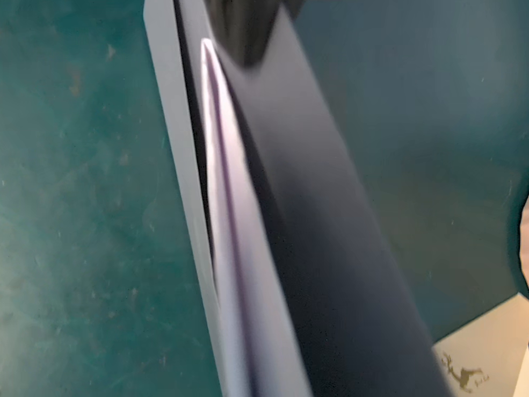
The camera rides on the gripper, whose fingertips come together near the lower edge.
Measured sideways from the fingers, the position of the cream envelope at pixel <485, 353> is 7.9 inches right.
The fingertips would draw even with the cream envelope at pixel <485, 353> after a forward move of 5.8 inches.
